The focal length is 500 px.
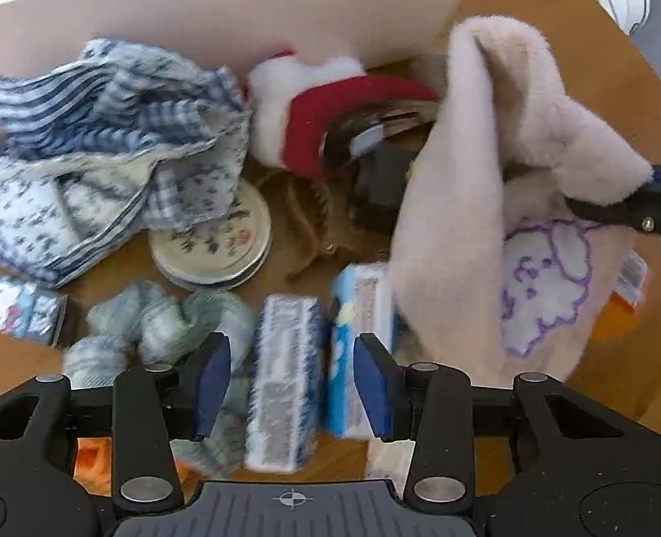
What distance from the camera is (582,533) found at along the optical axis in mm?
51

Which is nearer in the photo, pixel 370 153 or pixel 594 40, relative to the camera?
pixel 370 153

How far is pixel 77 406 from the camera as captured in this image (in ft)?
0.280

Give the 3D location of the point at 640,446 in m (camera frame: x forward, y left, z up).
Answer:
(0.067, -0.053, -0.031)

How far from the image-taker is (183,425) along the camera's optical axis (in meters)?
0.093

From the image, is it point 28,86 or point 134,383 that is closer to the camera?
point 134,383

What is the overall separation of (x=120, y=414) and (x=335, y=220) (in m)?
0.161

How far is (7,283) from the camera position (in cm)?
18.4

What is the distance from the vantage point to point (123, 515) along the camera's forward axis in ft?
0.187

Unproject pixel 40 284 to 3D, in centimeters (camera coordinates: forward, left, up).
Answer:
(18.9, 12.7, -0.8)

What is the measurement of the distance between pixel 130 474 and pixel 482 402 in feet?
0.220

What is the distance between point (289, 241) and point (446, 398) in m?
0.151

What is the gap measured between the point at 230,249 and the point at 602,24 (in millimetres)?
387

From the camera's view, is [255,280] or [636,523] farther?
[255,280]

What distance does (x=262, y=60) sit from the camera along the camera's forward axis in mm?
208

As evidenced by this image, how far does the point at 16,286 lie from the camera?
0.185 meters

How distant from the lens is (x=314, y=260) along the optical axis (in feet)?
0.756

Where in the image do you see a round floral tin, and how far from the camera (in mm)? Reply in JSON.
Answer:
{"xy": [213, 239], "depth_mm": 212}

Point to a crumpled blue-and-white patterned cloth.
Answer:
(96, 149)
